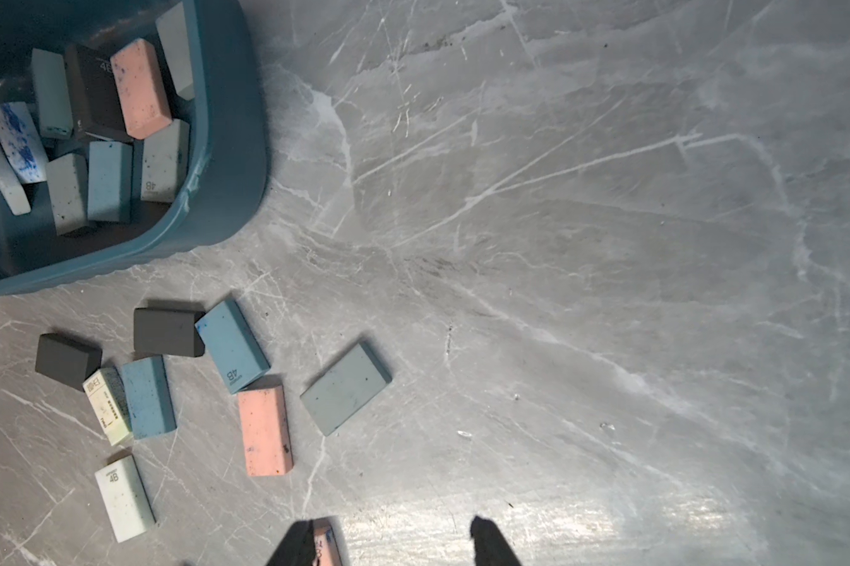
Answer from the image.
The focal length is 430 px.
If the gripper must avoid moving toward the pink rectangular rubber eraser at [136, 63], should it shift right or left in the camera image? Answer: Right
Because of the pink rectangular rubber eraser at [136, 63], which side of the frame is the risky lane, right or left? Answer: Left
